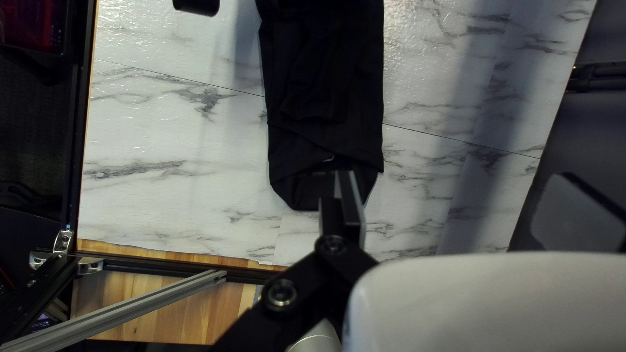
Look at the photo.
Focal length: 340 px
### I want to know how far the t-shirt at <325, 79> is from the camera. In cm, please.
The t-shirt at <325, 79> sits about 50.0 cm away.

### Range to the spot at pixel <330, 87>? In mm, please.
506 mm from the camera.

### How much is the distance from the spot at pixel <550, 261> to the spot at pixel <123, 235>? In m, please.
0.576 m or so.

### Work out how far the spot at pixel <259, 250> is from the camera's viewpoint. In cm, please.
Roughly 58.8 cm.

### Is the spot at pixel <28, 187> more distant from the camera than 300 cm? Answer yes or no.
no

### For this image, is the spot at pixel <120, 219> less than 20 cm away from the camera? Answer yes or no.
no

